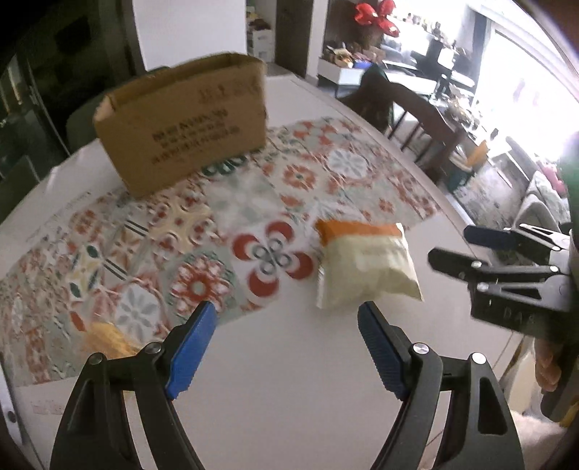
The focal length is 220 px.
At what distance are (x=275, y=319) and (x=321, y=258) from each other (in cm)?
8.7

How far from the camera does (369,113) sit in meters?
0.59

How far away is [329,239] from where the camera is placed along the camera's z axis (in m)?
0.23

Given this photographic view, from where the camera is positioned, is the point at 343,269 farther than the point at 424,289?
No

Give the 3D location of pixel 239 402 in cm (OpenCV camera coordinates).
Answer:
(-4.7, 15.6, 17.7)

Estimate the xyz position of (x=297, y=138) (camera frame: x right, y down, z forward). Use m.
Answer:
(0.019, -0.193, 0.366)

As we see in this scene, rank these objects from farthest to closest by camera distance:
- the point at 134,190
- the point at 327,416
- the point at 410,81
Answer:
the point at 410,81 > the point at 134,190 > the point at 327,416

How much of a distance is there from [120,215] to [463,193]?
2.10 m

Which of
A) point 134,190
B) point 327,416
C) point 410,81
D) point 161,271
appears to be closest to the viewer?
point 327,416

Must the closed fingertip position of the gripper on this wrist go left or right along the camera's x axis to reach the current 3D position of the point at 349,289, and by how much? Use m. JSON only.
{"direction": "right", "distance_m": 0.058}

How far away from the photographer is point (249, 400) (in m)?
0.18

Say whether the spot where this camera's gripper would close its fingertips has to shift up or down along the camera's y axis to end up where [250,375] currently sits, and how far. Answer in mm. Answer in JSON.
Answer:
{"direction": "down", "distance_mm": 94}

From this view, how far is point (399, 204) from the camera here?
0.999 feet

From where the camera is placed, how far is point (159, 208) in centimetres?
28.2

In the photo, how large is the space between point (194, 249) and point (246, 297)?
0.09 meters

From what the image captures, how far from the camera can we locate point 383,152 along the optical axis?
0.36 meters

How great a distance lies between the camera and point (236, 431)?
161 millimetres

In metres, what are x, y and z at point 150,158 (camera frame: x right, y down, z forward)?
(-0.183, -0.118, 0.242)

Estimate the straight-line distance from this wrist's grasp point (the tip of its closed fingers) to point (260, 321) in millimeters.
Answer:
102

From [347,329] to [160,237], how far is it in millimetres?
254

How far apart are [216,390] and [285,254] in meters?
0.17

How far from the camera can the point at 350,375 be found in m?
0.20

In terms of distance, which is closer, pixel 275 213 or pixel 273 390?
pixel 273 390

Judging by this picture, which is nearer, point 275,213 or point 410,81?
point 275,213

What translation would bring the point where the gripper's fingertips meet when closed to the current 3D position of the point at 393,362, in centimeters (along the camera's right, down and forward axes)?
(3.9, 0.8, -6.4)

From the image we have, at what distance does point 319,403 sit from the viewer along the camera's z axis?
181mm

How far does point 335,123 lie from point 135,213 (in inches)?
15.92
